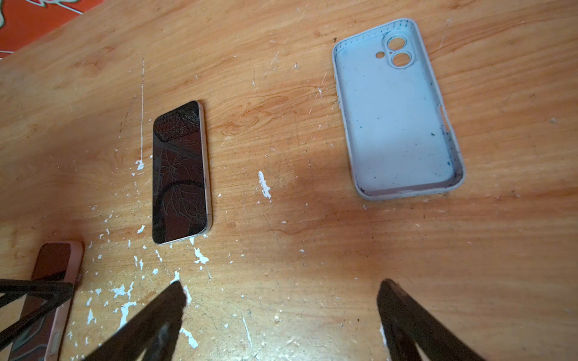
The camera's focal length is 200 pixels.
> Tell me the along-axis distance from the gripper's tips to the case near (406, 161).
3 inches.
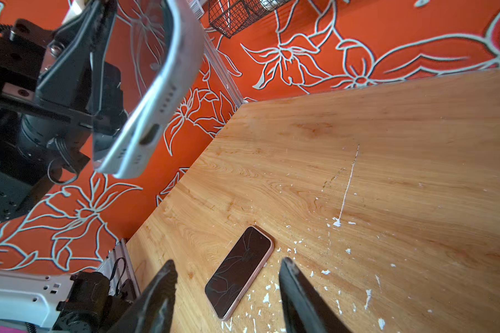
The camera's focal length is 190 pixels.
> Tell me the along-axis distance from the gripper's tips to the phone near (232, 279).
6 inches.
